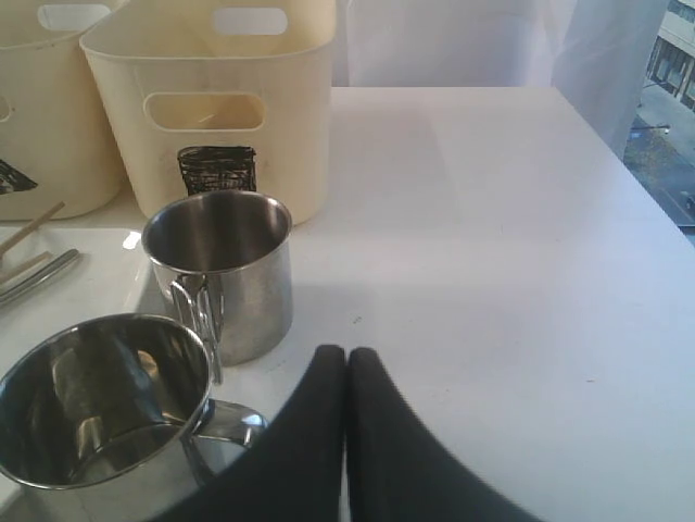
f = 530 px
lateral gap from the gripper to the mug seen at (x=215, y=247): Left 9 centimetres
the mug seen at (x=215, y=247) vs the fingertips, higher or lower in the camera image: Higher
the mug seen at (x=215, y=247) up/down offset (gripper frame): Down 7 centimetres
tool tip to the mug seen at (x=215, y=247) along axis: 26 centimetres
